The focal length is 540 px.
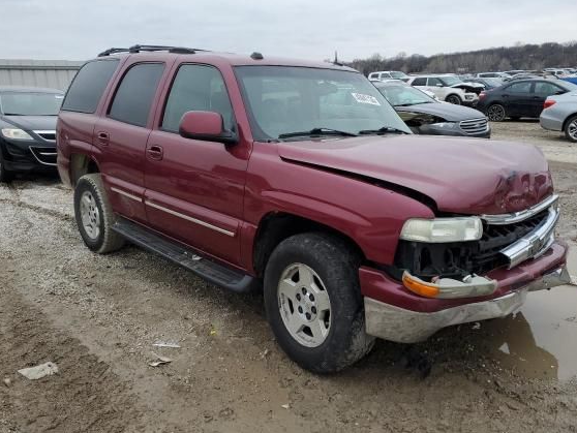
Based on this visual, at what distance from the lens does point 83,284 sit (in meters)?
4.75

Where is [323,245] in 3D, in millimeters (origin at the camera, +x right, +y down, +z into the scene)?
(196, 164, 3026)

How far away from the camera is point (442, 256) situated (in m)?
2.75

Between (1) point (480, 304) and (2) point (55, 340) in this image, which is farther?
(2) point (55, 340)

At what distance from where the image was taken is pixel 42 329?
12.8ft

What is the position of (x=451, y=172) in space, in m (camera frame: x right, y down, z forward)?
(0.87, -0.24, 2.85)

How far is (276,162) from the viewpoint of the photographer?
3.31 m

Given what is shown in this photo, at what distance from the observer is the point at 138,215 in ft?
15.6

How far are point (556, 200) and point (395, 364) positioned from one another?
1.59 meters

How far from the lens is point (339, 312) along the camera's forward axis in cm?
294

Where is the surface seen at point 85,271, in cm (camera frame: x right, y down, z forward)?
(-191, 52, 507)

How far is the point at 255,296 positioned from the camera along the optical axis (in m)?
4.49

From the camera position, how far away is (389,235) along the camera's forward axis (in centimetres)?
269

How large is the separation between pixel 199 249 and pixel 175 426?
60.7 inches

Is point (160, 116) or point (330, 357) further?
point (160, 116)

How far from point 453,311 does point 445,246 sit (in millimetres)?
338

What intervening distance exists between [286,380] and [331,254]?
2.82 ft

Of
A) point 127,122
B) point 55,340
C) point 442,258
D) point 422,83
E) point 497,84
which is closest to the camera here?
point 442,258

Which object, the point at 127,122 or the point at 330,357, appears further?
the point at 127,122

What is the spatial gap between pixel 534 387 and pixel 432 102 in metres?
8.76

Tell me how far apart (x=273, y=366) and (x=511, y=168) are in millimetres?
1856

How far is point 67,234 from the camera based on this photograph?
6.33 meters

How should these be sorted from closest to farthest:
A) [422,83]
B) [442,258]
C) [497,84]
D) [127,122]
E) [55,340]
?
[442,258] < [55,340] < [127,122] < [422,83] < [497,84]
